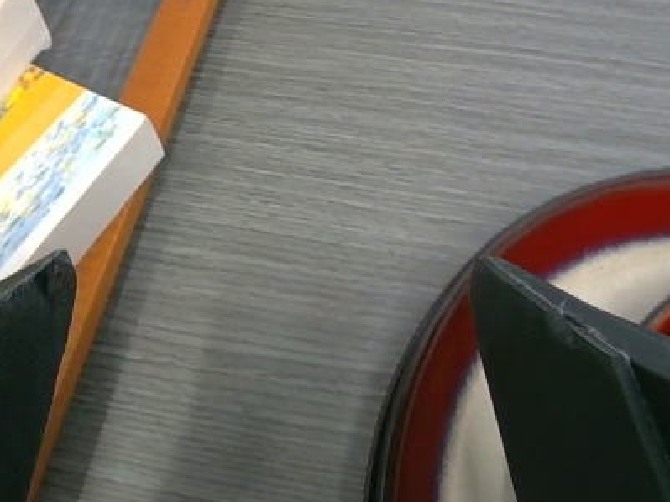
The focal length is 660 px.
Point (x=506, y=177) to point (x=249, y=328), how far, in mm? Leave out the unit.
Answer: 107
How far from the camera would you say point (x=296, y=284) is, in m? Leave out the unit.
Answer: 0.222
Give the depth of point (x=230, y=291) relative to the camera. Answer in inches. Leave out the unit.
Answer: 8.7
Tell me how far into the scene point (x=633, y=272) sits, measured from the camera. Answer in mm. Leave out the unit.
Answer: 189
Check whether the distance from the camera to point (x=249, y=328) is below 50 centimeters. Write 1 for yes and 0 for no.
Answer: 1
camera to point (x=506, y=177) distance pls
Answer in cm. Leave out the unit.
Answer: 24.2
